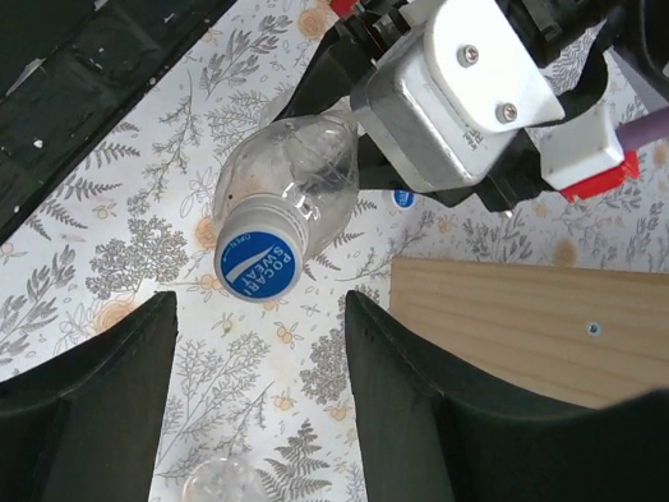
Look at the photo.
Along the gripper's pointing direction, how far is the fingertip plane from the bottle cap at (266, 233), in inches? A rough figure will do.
1 in

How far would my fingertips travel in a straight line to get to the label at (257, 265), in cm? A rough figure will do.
2 cm

